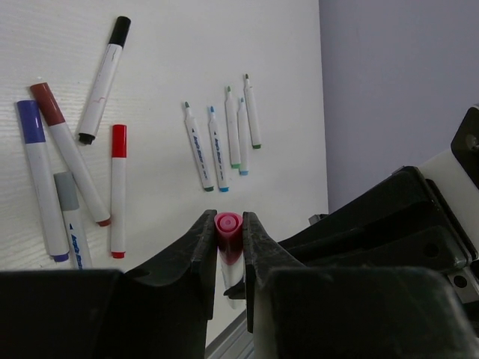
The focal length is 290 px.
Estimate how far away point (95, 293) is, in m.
0.033
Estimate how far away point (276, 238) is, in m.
0.526
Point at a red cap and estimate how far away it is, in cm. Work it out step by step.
Pixel: (118, 142)
Edges: (119, 124), (119, 157)
Span in pixels = 157 − 124 = 33 px
Actual span ≈ 3.0 cm
Depth = focal length × actual span / span in pixels = 290 × 3.0 / 33 = 26.4 cm
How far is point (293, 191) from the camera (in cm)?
57.7
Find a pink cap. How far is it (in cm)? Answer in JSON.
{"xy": [228, 222], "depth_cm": 12.6}
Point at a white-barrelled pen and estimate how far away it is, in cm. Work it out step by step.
Pixel: (213, 123)
Edges: (210, 107), (224, 191)
Span in pixels = √((224 − 210)² + (191 − 107)²) = 85 px
Actual span ≈ 10.9 cm
Depth = focal length × actual span / span in pixels = 290 × 10.9 / 85 = 37.2 cm
